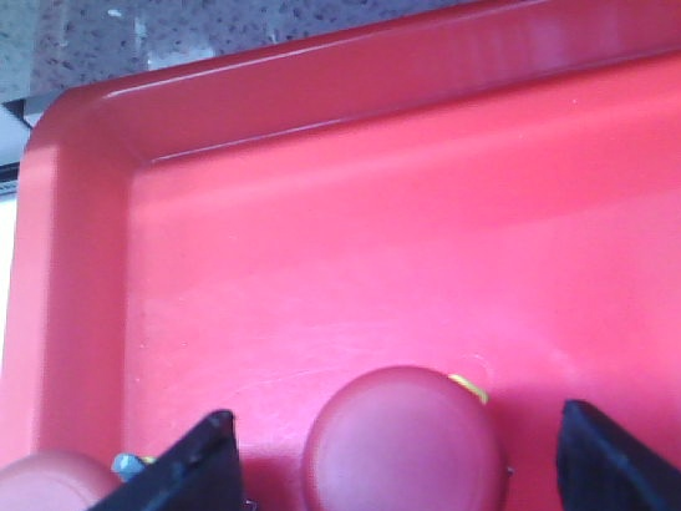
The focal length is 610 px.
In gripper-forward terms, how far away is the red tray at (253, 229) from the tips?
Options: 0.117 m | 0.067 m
0.117 m
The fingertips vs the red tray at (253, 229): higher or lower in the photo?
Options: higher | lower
lower
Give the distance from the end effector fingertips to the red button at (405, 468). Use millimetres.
6 mm
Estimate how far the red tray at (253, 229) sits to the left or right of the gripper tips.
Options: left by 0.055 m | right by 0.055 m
left by 0.055 m
